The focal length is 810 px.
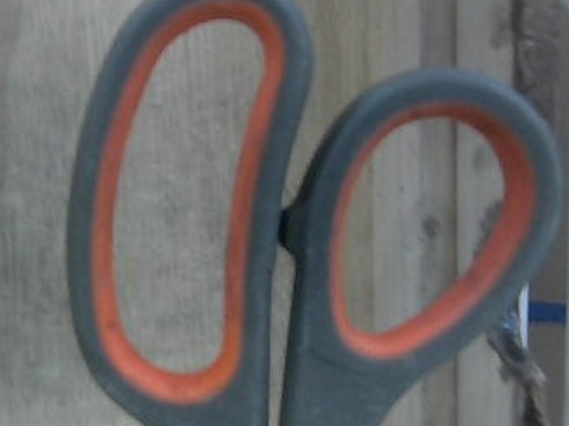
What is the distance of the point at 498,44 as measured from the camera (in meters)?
0.195

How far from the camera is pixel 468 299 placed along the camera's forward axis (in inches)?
5.50

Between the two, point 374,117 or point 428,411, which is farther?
point 428,411

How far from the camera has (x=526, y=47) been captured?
189 mm

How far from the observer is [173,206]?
0.787ft

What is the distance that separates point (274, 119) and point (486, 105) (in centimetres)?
3.6

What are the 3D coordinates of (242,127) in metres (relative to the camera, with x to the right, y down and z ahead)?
(-0.013, -0.025, 0.244)

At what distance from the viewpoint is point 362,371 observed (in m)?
0.136

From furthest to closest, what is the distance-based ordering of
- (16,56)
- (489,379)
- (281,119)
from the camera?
(16,56)
(489,379)
(281,119)

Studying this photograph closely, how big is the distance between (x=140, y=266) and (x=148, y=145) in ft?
0.119

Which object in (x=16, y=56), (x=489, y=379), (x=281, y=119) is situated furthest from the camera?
(x=16, y=56)

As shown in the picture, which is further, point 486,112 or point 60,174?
point 60,174

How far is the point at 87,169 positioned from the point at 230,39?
0.383 ft

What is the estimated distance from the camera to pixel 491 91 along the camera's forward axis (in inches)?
5.47

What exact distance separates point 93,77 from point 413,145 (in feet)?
0.304

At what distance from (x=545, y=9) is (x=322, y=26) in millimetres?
76

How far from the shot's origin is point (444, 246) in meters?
0.219

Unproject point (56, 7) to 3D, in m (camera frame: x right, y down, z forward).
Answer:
(-0.065, -0.059, 0.229)

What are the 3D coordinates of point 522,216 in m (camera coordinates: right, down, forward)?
(0.040, 0.001, 0.140)

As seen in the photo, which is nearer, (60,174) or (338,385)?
(338,385)

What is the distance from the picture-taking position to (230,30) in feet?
0.791

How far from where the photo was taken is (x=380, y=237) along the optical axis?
0.819 ft

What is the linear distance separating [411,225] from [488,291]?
88mm
